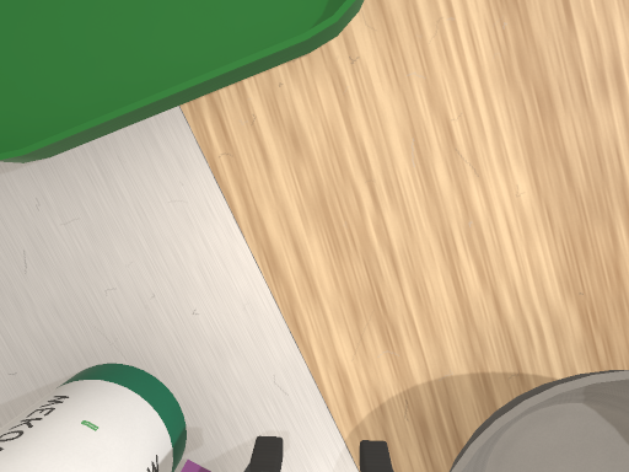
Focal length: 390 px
Q: Which of the spot at pixel column 26, row 191 and the spot at pixel column 335, row 300 sits nearer to my fingertips? Answer in JSON.
A: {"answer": "spot at pixel column 335, row 300"}
Q: from the fingertips, is the spot at pixel column 504, row 33 under 0.2 metres away
Answer in JSON.
A: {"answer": true}
